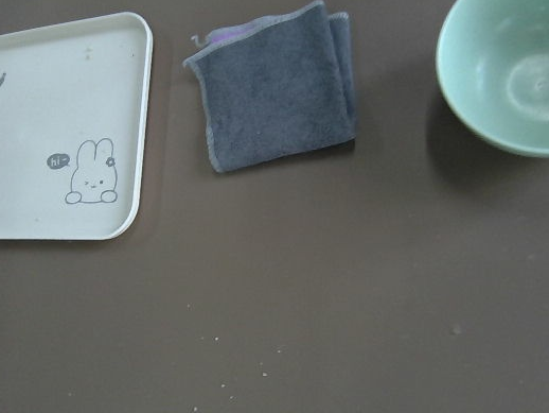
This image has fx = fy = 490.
How far apart, point to point, are the point at [260, 288] and the point at [189, 93]? [centimetres]
18.9
Which is nearer to us in this shot, the point at [157, 312] or the point at [536, 76]?
point at [536, 76]
How far does the point at [428, 169] lie from the point of view of this shot? [centimetres]
36.0
For this image, determine the depth of the point at [189, 93]. [centimetres]
44.9
What is the true 3D distance from the point at [428, 169] to the point at [62, 354]? [centimetres]
35.6
